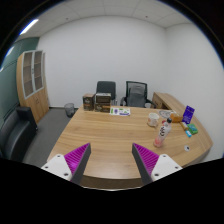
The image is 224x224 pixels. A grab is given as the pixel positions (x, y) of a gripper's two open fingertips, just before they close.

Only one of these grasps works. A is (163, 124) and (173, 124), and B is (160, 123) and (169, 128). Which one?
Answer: A

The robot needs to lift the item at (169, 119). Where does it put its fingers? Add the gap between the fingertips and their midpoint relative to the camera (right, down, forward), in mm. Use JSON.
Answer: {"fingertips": [[163, 122], [171, 126]], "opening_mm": 57, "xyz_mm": [303, 69, 408]}

